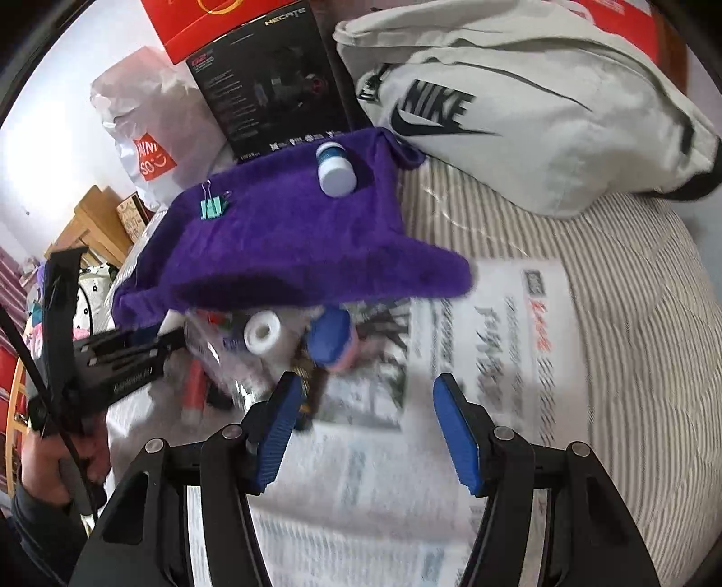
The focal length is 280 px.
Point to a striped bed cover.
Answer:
(631, 288)

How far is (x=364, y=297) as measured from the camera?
7.67 inches

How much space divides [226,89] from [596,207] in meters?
0.50

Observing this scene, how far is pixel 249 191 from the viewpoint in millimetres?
325

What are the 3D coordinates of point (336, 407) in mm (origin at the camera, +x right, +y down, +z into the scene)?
(-19, 62, 164)

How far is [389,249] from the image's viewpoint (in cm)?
17.1

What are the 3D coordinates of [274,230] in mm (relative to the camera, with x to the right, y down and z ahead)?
(-94, -78, 264)

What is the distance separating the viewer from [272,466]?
2.90 inches

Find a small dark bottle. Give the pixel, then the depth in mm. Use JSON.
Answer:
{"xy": [312, 384], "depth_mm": 175}

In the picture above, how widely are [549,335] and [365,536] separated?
156 millimetres

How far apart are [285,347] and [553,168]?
0.24 m

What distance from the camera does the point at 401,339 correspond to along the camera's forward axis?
177 mm

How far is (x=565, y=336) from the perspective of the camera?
14.1 cm

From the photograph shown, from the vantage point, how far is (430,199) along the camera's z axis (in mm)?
245

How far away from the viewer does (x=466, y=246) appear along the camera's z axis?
0.21 metres

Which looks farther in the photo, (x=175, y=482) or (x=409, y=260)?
(x=409, y=260)

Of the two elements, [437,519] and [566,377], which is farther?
[566,377]

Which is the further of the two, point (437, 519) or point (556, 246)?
point (556, 246)

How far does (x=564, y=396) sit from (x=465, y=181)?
0.718ft
